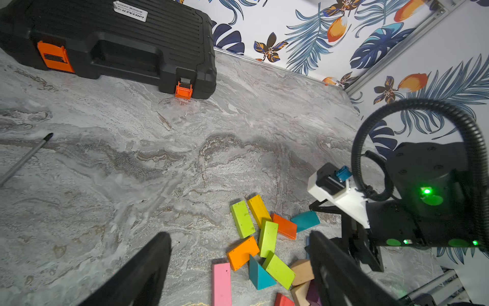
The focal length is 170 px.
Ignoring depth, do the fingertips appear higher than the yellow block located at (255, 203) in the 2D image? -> no
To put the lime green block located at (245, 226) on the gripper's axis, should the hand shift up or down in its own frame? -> down
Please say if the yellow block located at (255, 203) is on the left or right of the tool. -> right
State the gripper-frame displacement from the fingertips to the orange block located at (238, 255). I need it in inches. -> 0.2 to the left / 8.6 down / 5.0 forward
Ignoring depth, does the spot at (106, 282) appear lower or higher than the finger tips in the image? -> lower
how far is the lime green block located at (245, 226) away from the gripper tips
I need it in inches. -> 10.4
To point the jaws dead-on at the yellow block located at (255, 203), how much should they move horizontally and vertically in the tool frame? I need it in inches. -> 1.2 to the right / 7.2 down
